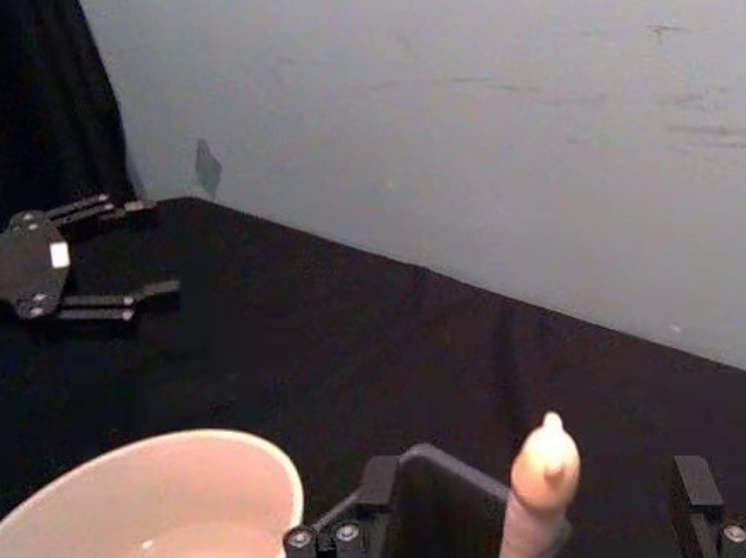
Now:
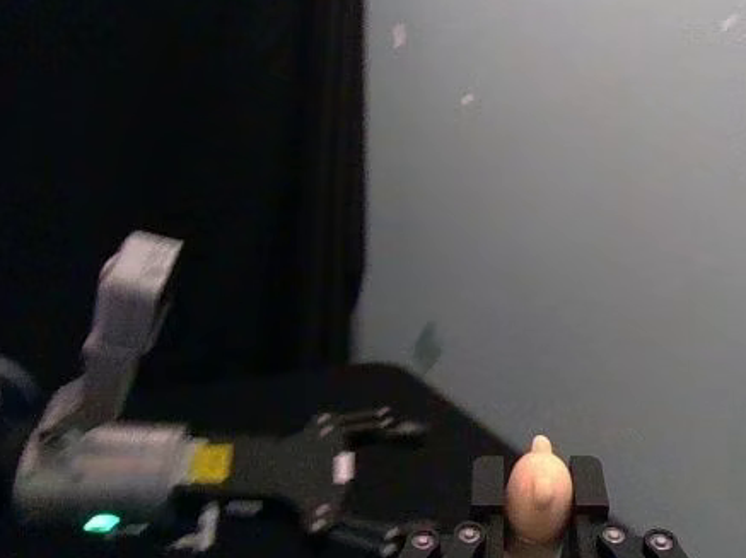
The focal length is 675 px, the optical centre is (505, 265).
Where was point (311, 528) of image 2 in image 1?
[30, 314]
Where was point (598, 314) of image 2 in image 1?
[345, 65]
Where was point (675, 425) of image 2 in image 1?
[441, 152]
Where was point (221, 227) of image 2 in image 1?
out of view
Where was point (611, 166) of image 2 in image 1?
out of view
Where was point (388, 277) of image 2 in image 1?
[143, 106]
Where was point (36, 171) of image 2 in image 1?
out of view
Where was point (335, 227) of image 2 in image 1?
[62, 65]
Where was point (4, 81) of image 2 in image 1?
out of view
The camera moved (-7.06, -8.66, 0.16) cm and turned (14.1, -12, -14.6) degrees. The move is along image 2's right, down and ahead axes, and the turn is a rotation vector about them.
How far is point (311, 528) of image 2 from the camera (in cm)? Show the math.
In image 1: (30, 314)
Lens distortion: small
With the camera's turn undone = (30, 314) rotated by (-14.1, 12, 14.6) degrees = (190, 374)
Disparity in y = 374 - 528 = -154 px
Pixels from centre = 374 - 265 = 109 px
Depth = (focal length × move down - pixels from centre × move ahead) / disparity = (675 × (-8.66) - 109 × 0.16) / (-154) = (-5845.5 - 17.44) / (-154) = -5862.94 / (-154) = 38.1 cm
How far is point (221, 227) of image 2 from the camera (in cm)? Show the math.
In image 1: out of view, so can't triangulate
Depth by eye ≈ 98.7 cm
